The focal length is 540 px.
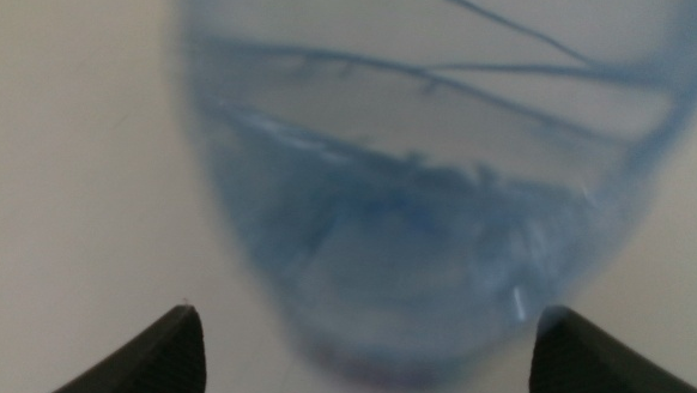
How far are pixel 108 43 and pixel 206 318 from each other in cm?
12.0

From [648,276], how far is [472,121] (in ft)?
0.28

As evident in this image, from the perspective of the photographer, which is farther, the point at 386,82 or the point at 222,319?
the point at 386,82

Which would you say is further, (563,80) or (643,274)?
(563,80)

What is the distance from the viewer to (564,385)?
0.10 m

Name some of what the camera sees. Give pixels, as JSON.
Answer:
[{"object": "bottle", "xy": [435, 179]}]

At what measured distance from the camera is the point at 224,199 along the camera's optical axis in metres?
0.19

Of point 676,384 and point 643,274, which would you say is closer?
point 676,384

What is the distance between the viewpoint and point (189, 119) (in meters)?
0.20

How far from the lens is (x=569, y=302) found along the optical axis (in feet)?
0.61

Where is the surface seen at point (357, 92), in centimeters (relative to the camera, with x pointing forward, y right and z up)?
(21.6, 0.4, 4.1)

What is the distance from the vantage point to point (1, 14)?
22.1cm

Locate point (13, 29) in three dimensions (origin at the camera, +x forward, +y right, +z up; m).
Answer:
(0.218, -0.135, 0.067)

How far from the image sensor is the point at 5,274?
0.18 meters

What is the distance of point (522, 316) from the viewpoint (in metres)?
0.18

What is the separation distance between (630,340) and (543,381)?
0.09 metres

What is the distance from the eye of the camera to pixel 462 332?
18.1 cm

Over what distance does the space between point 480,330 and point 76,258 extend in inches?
5.40
